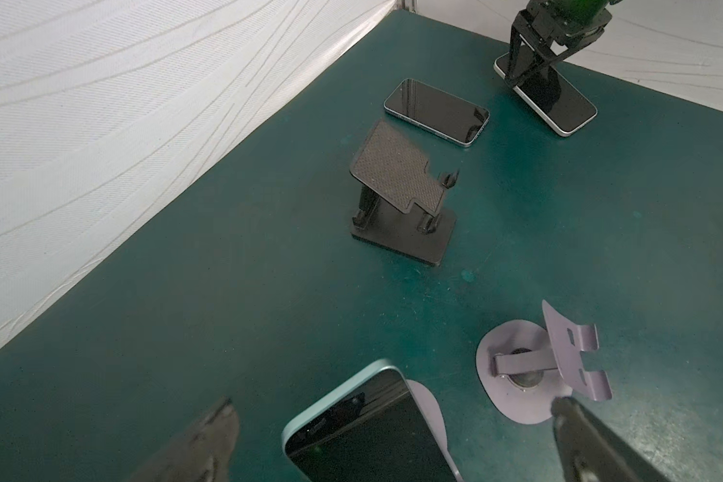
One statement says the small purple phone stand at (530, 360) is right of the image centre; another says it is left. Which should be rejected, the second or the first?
the second
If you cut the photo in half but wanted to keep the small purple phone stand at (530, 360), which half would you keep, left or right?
right
